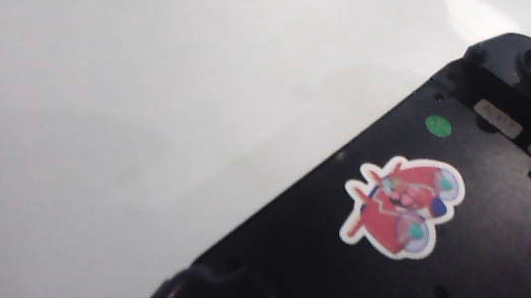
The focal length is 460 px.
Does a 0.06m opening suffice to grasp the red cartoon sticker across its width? yes
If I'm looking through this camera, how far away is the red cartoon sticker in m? 0.155
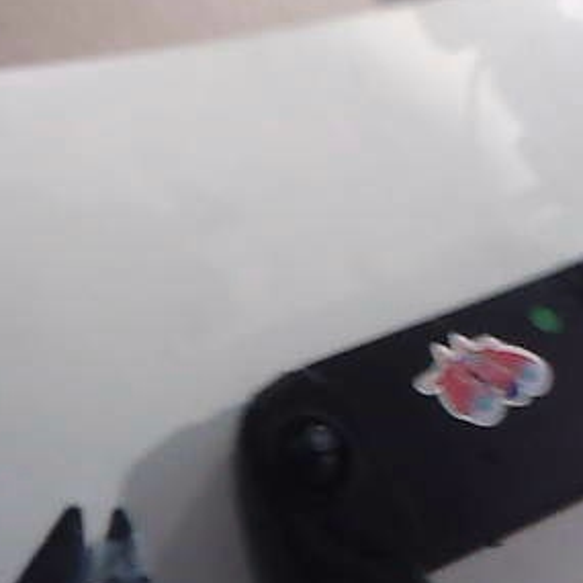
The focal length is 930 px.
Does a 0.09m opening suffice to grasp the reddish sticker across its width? yes
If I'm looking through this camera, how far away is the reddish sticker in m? 0.353
